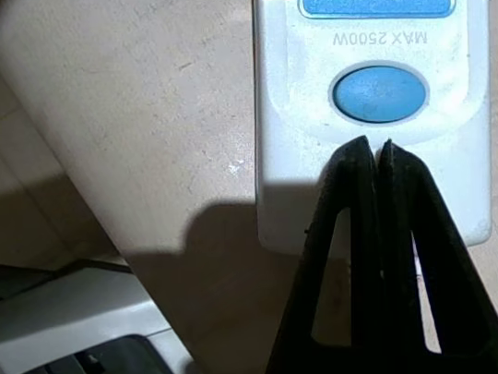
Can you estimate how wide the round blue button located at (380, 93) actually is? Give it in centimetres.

1.3 centimetres

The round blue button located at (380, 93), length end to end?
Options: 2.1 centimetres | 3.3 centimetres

2.1 centimetres

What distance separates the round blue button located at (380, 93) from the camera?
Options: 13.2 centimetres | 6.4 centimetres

13.2 centimetres

